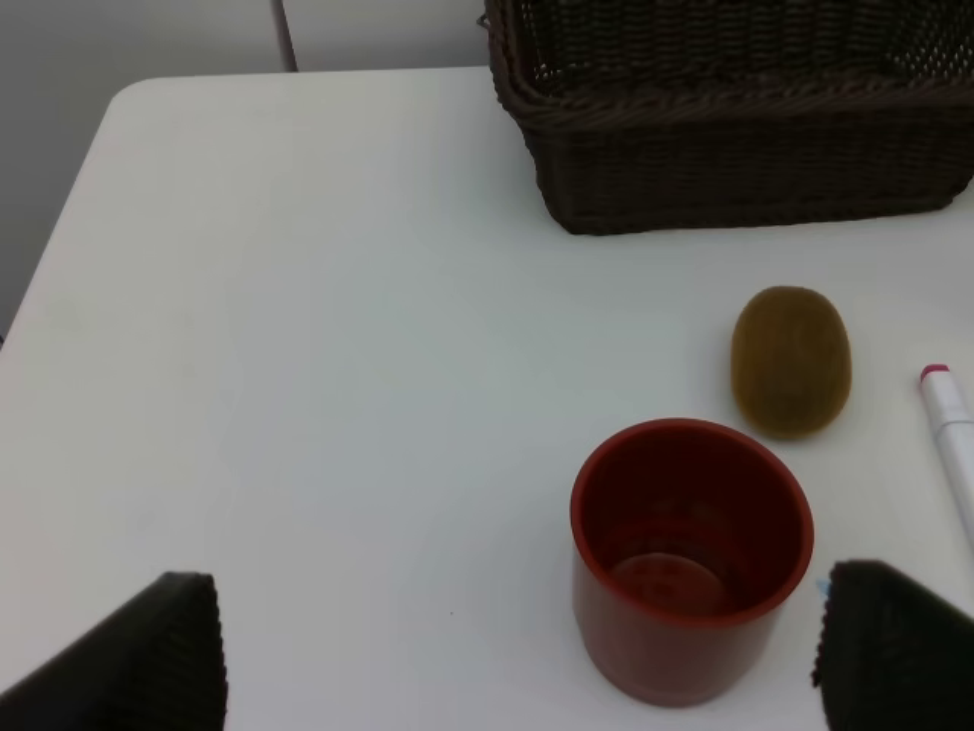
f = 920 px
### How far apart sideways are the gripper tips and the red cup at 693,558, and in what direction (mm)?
83 mm right

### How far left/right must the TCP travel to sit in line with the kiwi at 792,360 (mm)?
139 mm right

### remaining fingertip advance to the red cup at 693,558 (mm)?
233 mm

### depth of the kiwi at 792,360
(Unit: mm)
439 mm

